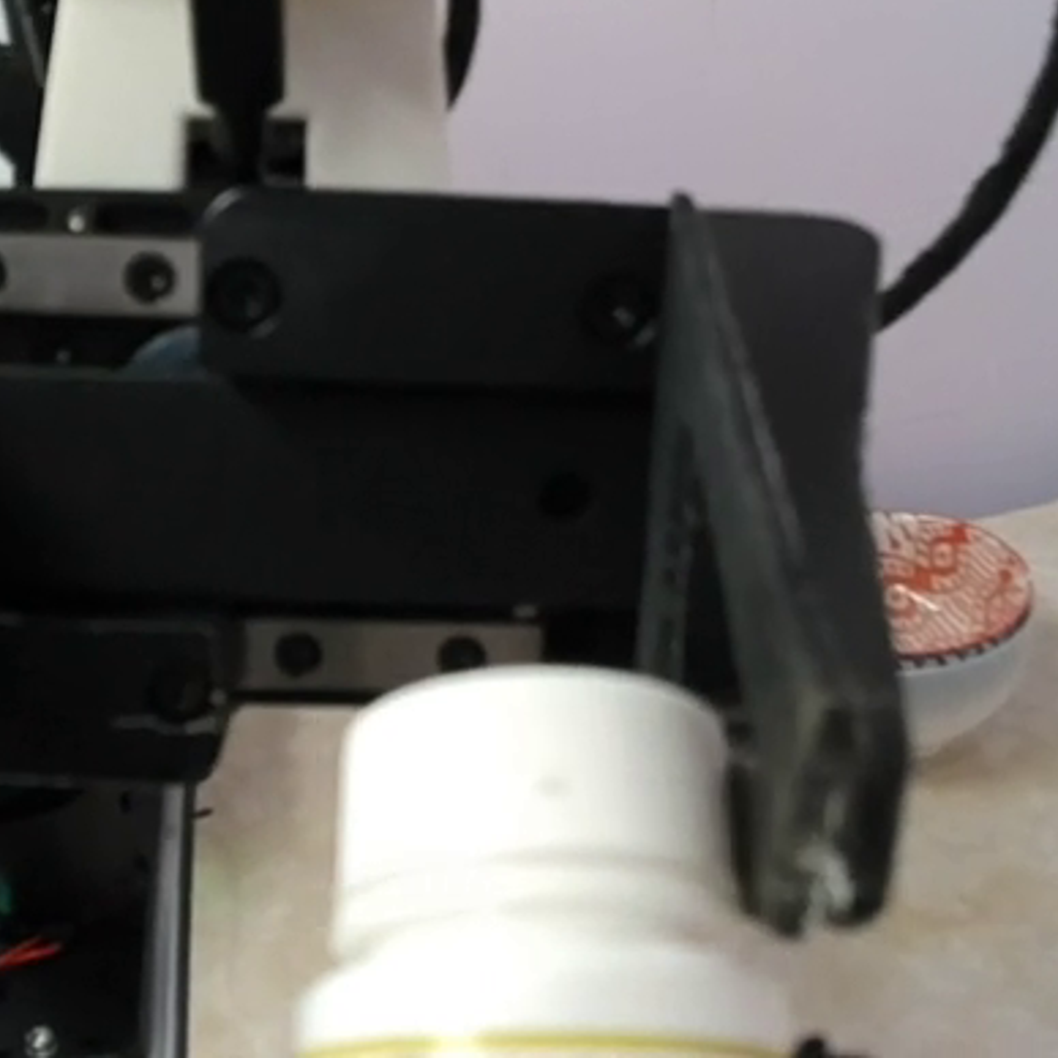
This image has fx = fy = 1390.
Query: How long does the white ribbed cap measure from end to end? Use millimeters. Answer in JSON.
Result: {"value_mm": 26}
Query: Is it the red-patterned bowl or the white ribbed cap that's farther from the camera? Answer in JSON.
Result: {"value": "red-patterned bowl"}
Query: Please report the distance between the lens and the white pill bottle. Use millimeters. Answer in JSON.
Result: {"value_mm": 81}
